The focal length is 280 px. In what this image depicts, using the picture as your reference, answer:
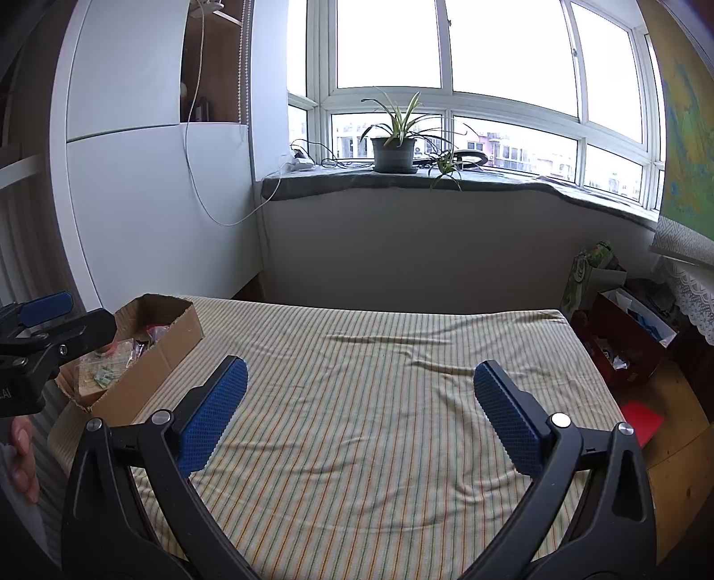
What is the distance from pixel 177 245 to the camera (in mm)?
545

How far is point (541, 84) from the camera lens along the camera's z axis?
3.379 ft

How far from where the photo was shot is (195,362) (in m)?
0.349

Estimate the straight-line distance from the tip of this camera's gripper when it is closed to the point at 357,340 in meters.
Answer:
0.276

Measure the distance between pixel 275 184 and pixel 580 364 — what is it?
0.904m

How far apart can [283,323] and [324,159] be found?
1039 mm

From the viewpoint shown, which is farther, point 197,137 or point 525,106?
point 525,106

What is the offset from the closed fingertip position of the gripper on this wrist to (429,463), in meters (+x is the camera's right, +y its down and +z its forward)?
(0.069, 0.141, 0.092)

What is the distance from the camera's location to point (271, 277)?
983 mm

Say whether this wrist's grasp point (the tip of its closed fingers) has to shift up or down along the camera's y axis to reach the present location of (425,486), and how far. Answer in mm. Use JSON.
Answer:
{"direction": "down", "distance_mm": 153}

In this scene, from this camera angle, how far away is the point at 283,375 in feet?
1.112

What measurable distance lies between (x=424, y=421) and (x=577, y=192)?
1055 mm

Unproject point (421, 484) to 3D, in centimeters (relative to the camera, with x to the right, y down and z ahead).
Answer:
(5.9, 18.8, 20.0)

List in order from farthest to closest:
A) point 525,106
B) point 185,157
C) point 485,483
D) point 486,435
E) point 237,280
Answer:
point 525,106 → point 237,280 → point 185,157 → point 486,435 → point 485,483

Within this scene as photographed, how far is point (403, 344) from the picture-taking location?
1.284ft

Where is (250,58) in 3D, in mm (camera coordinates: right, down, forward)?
(-355, -734, 627)

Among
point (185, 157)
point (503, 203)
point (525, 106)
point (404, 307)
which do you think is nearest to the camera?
point (185, 157)

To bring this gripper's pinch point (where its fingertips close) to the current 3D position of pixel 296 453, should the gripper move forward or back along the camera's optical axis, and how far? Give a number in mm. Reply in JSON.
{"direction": "forward", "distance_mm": 107}

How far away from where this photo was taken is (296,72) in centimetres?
112.7

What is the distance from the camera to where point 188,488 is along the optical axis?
4.0 cm

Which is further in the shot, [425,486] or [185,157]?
[185,157]

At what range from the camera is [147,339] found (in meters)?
0.379

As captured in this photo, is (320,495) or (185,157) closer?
(320,495)

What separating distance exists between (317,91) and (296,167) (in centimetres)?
64.5

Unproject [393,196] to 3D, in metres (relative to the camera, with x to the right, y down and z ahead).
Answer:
(0.103, -0.249, 0.770)

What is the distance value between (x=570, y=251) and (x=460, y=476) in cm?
86.3

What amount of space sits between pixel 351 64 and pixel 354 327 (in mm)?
1526
